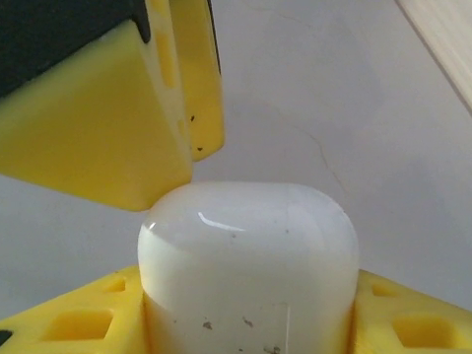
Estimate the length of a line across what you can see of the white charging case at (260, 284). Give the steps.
Real size ≈ 4.1 cm
Edges: (142, 284), (356, 284)
Size in pixels = 356 - 142 = 214 px
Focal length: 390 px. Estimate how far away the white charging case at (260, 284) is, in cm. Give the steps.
Distance = focal length * real size / size in pixels = 390 * 4.1 / 214 = 7.5 cm
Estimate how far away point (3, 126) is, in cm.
6.0
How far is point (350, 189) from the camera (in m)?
0.406
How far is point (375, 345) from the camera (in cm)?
6.0
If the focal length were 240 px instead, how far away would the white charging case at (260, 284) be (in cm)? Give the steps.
Distance = focal length * real size / size in pixels = 240 * 4.1 / 214 = 4.6 cm
